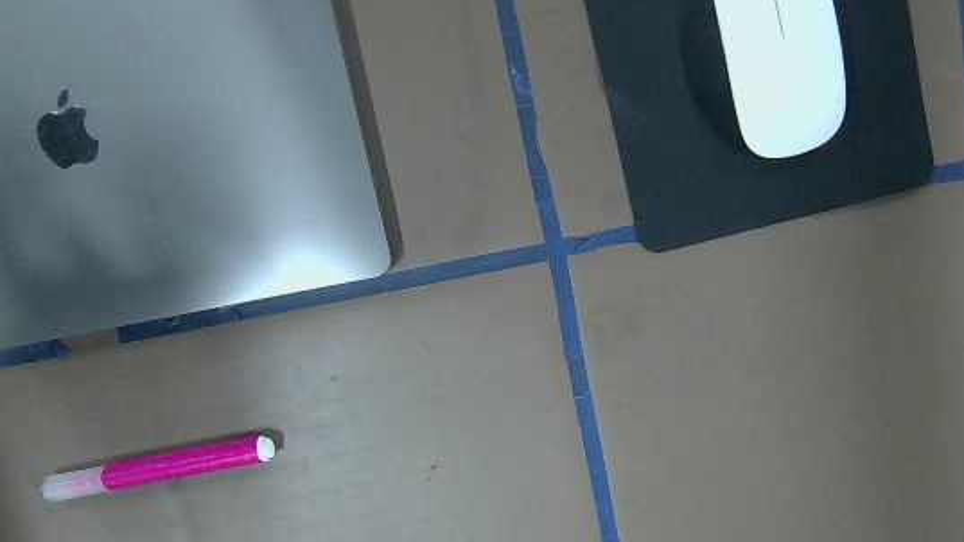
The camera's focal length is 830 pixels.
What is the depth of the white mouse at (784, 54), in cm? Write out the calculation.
Actual size ≈ 5.8 cm
Endpoints: (728, 66), (841, 44)
Apparent size = √((841 - 728)² + (66 - 44)²) = 115 px
Depth = focal length × actual size / apparent size = 830 × 5.8 / 115 = 41.9 cm
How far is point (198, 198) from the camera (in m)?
0.447
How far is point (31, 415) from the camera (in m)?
0.480
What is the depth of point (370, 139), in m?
0.444
